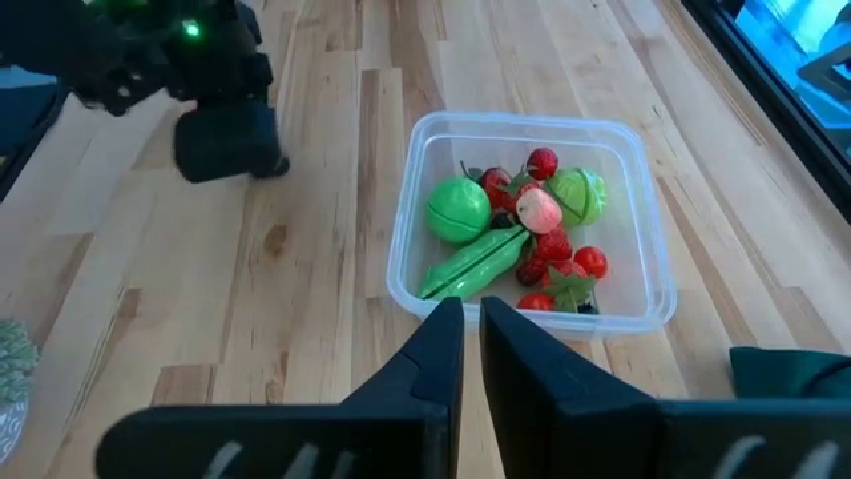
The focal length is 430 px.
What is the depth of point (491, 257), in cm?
33.8
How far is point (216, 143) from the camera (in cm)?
25.8
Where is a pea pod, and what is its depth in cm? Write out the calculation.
Position in the image: (483, 260)
Edges: (463, 247), (487, 284)
Size in the image = √((487 - 463)² + (284 - 247)²) = 44 px
Real size ≈ 3.5 cm
Depth = focal length · real size / size in the image = 430 · 3.5 / 44 = 34.2 cm
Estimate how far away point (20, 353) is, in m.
0.310
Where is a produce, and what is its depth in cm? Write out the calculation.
Position in the image: (539, 212)
Edges: (522, 195), (555, 228)
Size in the image = √((555 - 522)² + (228 - 195)²) = 47 px
Real size ≈ 3.7 cm
Depth = focal length · real size / size in the image = 430 · 3.7 / 47 = 33.9 cm
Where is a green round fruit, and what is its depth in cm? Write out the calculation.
Position in the image: (459, 205)
Edges: (458, 178), (458, 242)
Size in the image = 242 - 178 = 64 px
Real size ≈ 5.4 cm
Depth = focal length · real size / size in the image = 430 · 5.4 / 64 = 36.3 cm
